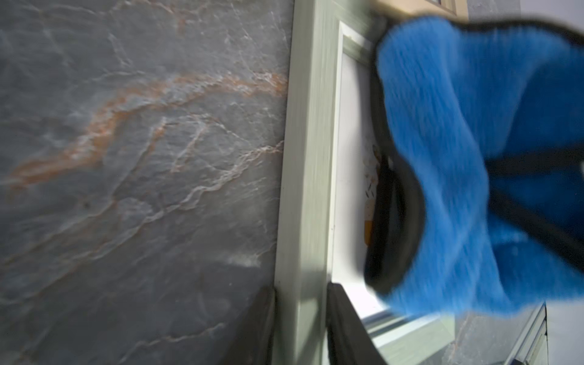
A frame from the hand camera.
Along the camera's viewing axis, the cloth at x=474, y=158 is 9.5 centimetres out.
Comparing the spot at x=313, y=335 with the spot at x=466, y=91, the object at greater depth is the spot at x=466, y=91.
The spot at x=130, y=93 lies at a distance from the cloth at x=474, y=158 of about 14.3 centimetres.
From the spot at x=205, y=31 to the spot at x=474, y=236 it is 14.4 centimetres.
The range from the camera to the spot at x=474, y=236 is 9.5 centimetres.
